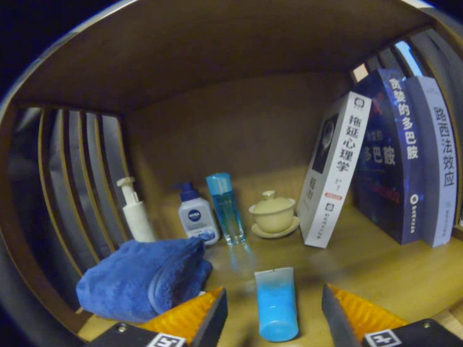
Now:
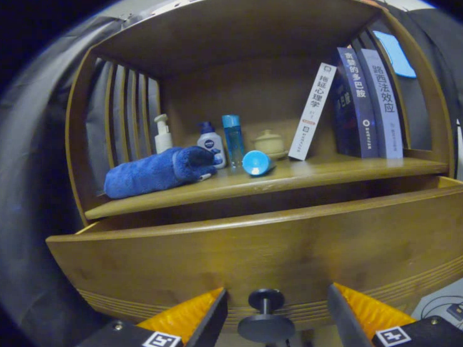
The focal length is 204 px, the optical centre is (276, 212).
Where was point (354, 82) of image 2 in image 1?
[405, 132]
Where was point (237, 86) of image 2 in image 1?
[222, 121]
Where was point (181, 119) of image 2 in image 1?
[153, 170]
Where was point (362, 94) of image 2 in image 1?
[414, 153]
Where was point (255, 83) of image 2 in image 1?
[246, 117]
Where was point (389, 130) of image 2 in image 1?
[443, 210]
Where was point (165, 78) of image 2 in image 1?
[126, 113]
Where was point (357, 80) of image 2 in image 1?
[409, 130]
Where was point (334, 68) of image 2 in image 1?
[368, 101]
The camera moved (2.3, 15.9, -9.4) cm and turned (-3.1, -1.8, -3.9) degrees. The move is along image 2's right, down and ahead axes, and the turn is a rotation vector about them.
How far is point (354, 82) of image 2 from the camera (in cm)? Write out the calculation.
Same point in image 1: (405, 132)
Lens distortion: too large to triangulate
Estimated depth ≈ 26.9 cm
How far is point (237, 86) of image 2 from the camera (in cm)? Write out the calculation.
Same point in image 1: (222, 121)
Lens distortion: too large to triangulate
Estimated depth ≈ 44.9 cm
